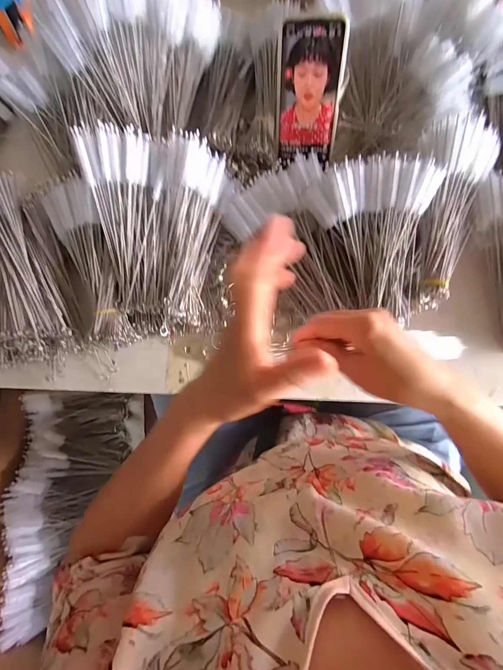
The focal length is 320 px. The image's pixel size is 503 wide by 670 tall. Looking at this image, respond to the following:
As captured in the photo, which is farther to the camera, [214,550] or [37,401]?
[37,401]

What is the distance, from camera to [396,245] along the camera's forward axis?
14.78 inches

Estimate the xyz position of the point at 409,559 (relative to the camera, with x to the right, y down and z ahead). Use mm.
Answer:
(93, 132, 187)

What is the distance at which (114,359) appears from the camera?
0.422 meters

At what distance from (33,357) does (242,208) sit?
32.2cm

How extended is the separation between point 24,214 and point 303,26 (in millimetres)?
398

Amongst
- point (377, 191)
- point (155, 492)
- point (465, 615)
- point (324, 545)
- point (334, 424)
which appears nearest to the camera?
point (465, 615)

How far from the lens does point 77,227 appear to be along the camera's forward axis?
386 mm

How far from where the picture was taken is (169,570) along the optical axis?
0.767 feet

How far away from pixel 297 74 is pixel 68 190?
1.023 ft

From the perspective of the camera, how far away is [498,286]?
42.2 cm

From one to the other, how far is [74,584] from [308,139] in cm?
55.6

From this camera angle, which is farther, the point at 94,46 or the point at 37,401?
the point at 37,401

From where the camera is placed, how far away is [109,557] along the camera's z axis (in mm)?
281

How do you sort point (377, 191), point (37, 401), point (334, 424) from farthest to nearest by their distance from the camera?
point (37, 401), point (334, 424), point (377, 191)

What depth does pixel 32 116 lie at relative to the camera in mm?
422

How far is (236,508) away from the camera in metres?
0.259

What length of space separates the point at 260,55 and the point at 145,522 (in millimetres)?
600

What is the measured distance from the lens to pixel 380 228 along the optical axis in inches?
14.70

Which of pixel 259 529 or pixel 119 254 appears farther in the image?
pixel 119 254

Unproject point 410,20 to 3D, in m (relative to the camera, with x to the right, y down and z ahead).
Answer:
(0.205, -0.405, 0.410)

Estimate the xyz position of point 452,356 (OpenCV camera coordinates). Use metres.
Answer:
(0.202, 0.021, 0.322)

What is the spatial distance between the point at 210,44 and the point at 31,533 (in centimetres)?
92.9
